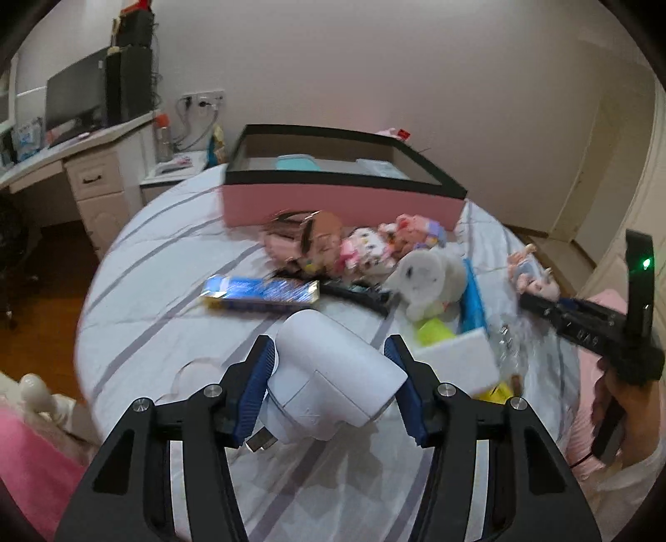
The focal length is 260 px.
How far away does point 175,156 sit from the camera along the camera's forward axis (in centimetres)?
107.7

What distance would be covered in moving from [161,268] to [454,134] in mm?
1833

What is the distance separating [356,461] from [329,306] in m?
0.110

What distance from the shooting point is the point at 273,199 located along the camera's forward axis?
0.235 m

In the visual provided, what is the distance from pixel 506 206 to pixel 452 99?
3.980 ft

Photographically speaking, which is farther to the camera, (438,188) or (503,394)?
(438,188)

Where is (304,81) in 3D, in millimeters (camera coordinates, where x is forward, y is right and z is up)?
(1060, -115, 1007)

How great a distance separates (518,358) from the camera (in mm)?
164

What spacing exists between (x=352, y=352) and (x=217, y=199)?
0.862 ft

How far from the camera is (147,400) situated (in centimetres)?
6.3

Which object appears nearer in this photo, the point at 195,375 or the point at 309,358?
the point at 309,358

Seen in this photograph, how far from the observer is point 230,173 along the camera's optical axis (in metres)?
0.210

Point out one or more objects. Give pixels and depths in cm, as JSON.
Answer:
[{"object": "white rounded toy", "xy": [431, 277], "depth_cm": 17.1}, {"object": "white plug adapter", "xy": [333, 375], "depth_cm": 8.7}, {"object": "shiny rose-gold cup", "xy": [306, 240], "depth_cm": 17.8}, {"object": "pink storage box", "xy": [341, 202], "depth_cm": 25.3}]

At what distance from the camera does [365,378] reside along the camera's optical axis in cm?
8.4

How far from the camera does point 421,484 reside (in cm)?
9.6

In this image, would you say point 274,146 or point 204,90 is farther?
point 204,90

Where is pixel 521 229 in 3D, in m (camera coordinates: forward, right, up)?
(2.144, 2.084, 0.475)

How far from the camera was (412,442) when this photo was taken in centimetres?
11.5
